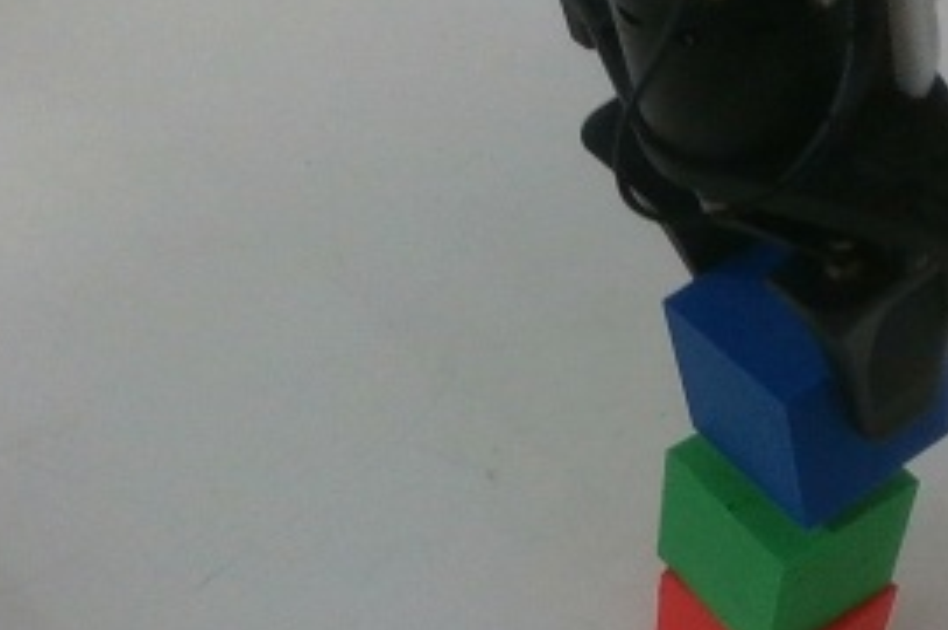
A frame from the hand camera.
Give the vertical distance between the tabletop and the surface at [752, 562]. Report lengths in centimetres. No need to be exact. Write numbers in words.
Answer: Nine centimetres.
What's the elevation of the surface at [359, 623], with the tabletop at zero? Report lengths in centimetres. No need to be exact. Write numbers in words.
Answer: Zero centimetres.
